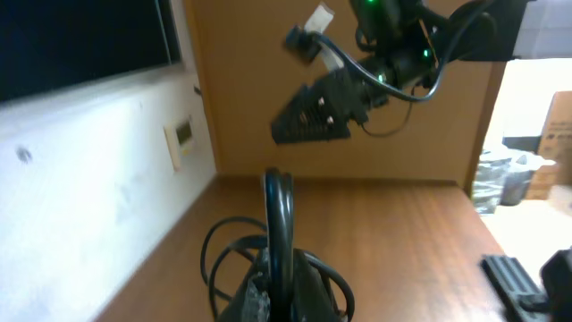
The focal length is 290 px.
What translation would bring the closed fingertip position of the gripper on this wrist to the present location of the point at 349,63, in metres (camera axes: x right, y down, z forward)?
(0.070, -0.140, 0.219)

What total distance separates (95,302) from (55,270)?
0.120 meters

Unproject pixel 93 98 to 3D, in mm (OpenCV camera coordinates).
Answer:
(-374, -122, 557)

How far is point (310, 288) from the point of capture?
6.8 cm

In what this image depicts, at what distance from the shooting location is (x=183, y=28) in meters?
0.874

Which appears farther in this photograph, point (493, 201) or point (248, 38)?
point (493, 201)

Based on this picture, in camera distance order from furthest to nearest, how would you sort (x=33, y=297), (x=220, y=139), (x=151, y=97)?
(x=220, y=139) → (x=151, y=97) → (x=33, y=297)

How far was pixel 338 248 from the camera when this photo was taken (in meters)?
0.671

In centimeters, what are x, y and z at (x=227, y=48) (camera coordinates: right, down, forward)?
(-17.9, -34.2, 87.6)

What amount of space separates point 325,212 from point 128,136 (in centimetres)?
52.4

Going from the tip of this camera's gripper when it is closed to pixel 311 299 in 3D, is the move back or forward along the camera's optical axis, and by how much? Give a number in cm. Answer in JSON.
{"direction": "back", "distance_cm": 3.2}

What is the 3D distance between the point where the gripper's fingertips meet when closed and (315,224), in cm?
67.9

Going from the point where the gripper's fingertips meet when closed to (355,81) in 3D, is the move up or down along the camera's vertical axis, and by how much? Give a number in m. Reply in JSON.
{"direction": "up", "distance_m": 0.122}

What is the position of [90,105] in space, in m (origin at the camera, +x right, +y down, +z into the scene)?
(-0.368, -0.106, 0.540)

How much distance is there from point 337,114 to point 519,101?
266.6cm

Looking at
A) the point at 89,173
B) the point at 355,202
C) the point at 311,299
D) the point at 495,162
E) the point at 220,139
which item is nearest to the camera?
the point at 311,299

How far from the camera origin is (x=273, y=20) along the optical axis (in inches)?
32.01

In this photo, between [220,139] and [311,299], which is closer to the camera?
[311,299]

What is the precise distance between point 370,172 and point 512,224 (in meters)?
1.754

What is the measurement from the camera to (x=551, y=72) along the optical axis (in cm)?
211.7

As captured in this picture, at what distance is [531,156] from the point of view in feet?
7.204

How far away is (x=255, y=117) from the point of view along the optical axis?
3.125 feet

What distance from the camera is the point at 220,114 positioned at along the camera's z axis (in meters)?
0.975

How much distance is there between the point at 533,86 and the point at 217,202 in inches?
100.35

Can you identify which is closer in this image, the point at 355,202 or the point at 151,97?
the point at 151,97

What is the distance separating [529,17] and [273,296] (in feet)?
1.157

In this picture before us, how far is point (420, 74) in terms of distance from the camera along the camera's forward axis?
339mm
